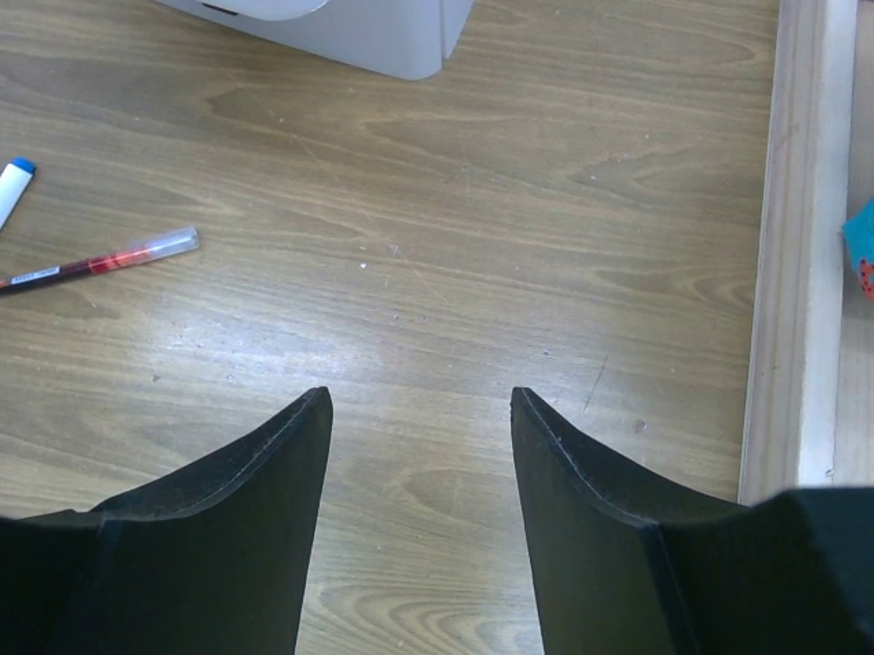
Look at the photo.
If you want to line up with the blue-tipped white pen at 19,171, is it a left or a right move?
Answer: Hmm, left.
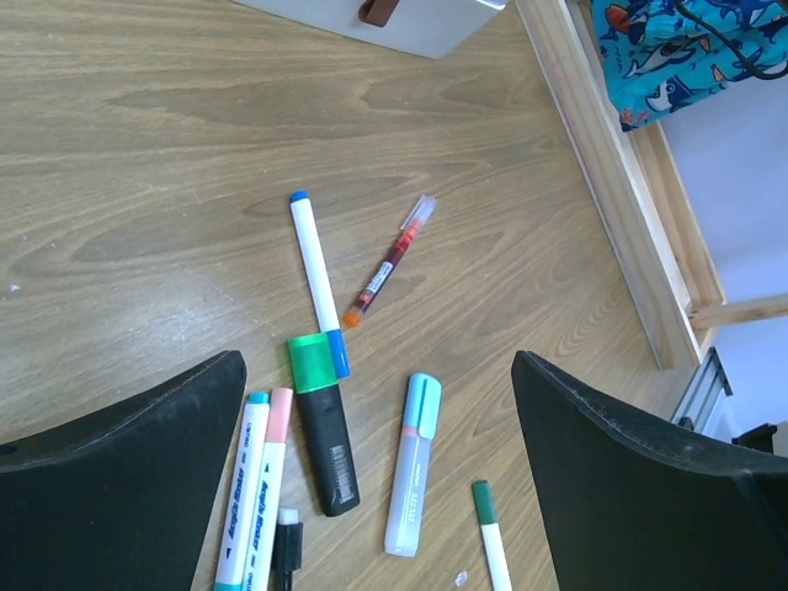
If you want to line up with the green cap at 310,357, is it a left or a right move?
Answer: Hmm, left.
